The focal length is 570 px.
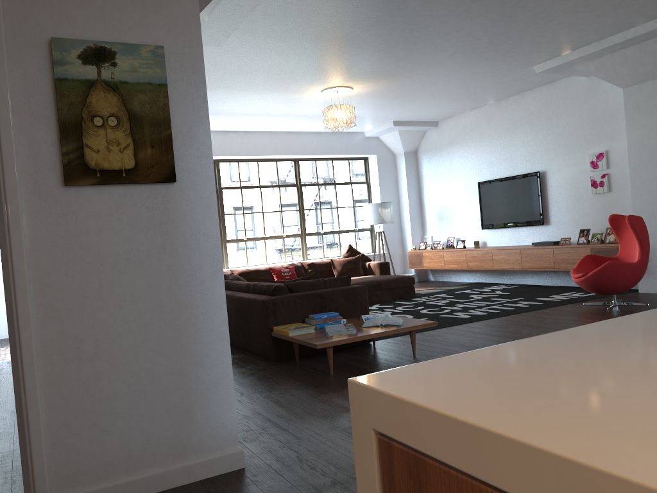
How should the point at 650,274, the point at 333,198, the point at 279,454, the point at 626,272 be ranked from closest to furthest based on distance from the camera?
the point at 279,454 < the point at 626,272 < the point at 650,274 < the point at 333,198

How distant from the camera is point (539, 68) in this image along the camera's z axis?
23.9 feet

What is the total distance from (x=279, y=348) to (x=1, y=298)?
5.30m

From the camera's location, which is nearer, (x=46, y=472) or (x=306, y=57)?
(x=46, y=472)

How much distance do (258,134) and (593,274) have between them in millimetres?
6088

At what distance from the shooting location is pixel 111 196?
7.93 ft

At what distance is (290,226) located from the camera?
34.9 ft

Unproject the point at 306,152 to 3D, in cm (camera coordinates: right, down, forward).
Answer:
(-41, -172, 1044)

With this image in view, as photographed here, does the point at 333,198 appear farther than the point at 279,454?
Yes

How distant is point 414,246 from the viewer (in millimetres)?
10937

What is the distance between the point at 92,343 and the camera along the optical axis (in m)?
2.37

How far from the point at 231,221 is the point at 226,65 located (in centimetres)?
422

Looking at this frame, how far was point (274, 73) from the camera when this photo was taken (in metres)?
6.65

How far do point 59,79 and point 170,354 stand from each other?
1.23 m

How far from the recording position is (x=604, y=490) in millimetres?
391

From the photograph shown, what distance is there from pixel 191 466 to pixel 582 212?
7102 millimetres

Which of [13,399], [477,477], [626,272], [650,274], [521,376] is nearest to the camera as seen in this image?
[477,477]

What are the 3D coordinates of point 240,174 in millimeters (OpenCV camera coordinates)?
(-1575, -1286, 10230)

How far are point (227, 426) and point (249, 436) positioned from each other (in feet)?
1.57

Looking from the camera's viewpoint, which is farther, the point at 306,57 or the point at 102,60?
the point at 306,57

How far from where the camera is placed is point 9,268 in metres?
2.23

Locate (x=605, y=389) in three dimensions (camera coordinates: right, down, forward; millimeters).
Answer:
(276, 142, 565)

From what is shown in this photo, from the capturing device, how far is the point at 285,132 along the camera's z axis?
10.3m
